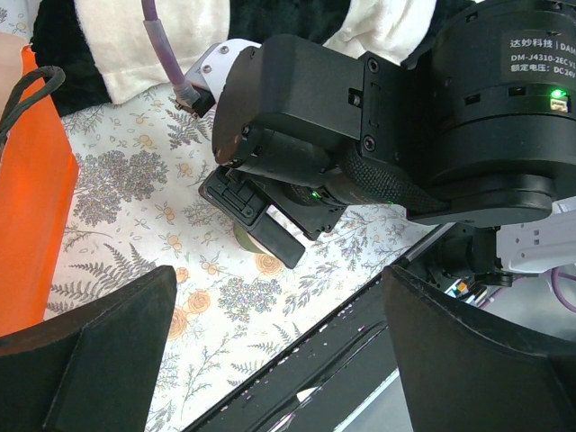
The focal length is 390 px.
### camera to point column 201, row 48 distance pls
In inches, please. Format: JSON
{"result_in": 17.4}

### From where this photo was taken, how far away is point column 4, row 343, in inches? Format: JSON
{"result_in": 2.9}

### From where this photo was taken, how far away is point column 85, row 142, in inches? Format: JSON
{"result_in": 18.1}

